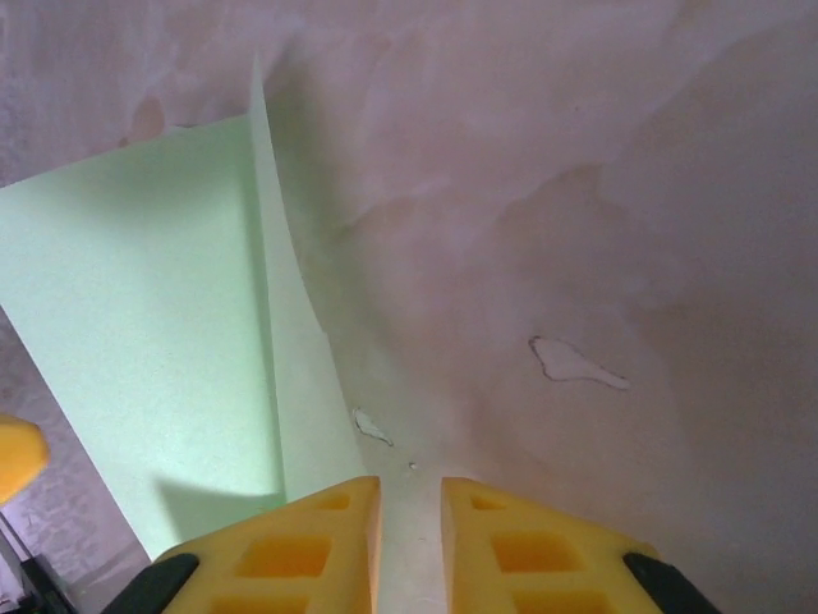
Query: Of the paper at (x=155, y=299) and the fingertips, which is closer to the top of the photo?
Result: the paper at (x=155, y=299)
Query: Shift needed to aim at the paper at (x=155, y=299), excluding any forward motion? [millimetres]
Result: left by 69mm, then up by 17mm
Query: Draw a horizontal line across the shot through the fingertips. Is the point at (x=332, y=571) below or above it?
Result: below
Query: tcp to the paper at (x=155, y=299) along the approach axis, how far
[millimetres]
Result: about 55mm
